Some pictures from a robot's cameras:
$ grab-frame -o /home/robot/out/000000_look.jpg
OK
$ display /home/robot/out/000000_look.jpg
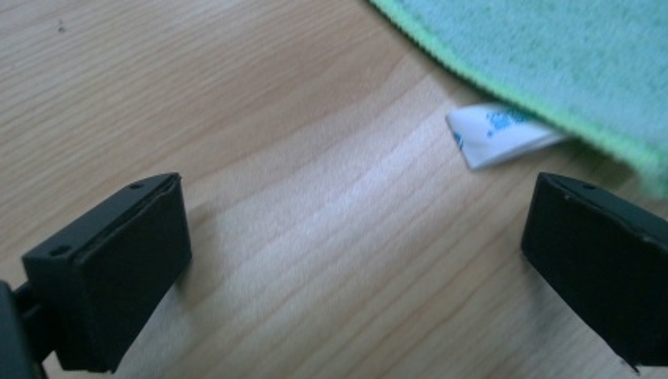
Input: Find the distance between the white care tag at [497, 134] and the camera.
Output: 10.7cm.
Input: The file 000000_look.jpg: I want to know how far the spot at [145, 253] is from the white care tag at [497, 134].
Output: 10.1cm.
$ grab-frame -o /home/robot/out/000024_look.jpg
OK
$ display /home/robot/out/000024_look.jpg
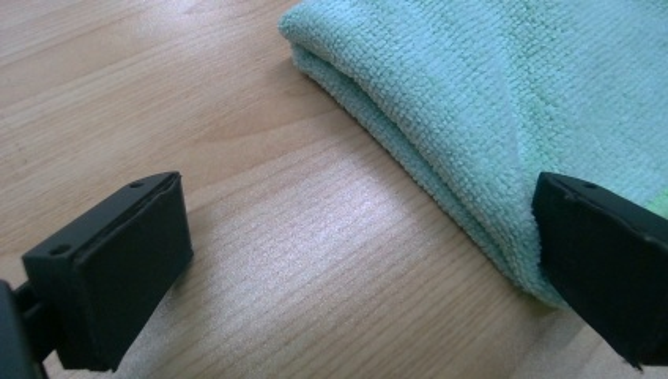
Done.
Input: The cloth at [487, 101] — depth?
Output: 8.9cm.
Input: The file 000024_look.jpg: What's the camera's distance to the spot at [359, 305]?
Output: 9.2cm.
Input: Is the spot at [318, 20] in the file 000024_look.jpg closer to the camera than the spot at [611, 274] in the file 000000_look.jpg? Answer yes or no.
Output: No.
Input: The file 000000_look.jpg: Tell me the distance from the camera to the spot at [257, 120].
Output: 11.1cm.
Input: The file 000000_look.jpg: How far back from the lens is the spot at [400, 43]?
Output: 12.3cm.
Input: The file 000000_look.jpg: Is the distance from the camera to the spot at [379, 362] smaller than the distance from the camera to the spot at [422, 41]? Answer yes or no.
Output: Yes.
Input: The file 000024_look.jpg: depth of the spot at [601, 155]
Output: 9.5cm.
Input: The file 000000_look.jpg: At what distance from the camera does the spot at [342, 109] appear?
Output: 11.3cm.
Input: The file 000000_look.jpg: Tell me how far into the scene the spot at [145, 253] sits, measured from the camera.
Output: 6.8cm.
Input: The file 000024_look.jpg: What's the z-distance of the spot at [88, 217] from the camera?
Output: 6.4cm.
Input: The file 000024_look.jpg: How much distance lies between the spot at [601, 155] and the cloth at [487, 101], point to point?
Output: 3.8cm.
